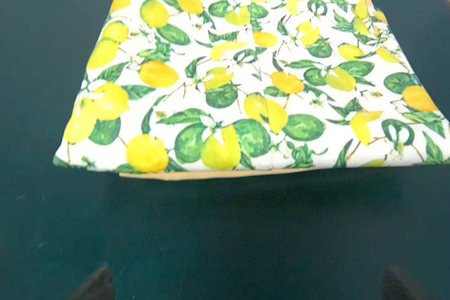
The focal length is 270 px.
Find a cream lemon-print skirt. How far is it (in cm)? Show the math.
Location: (258, 69)
Endpoints: (86, 62), (422, 85)
Apparent span = sqrt((422 - 86)^2 + (85 - 62)^2) = 337 px
Actual span ≈ 22.6 cm
Distance = focal length * actual span / apparent span = 270 * 22.6 / 337 = 18.1 cm
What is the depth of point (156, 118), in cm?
16.6
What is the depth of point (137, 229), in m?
0.176
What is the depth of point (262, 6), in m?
0.245
